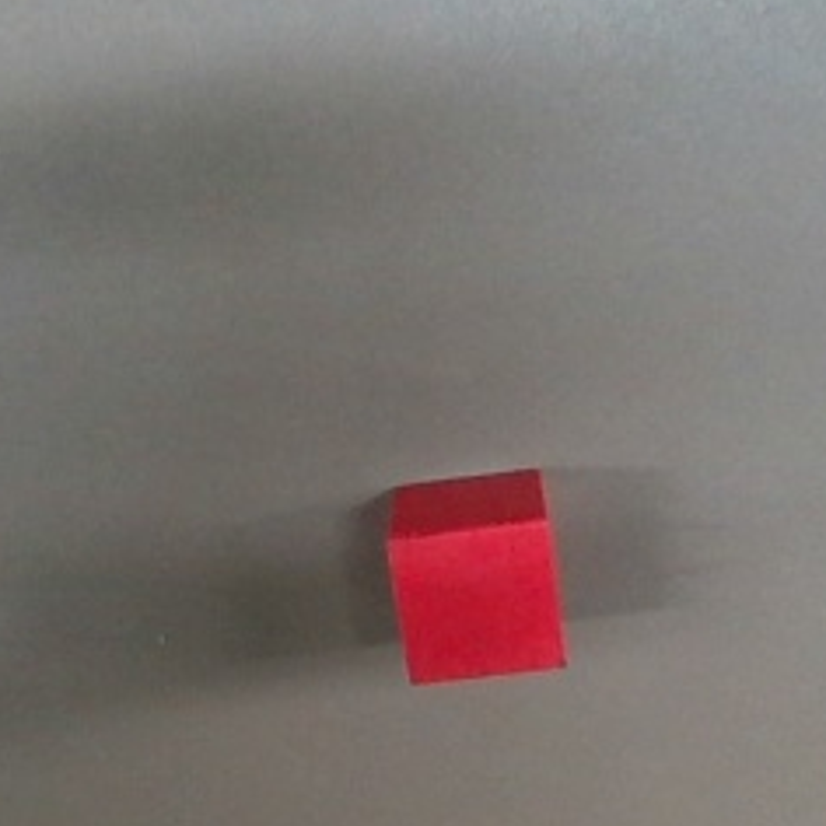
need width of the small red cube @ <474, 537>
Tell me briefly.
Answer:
Maybe 35 mm.
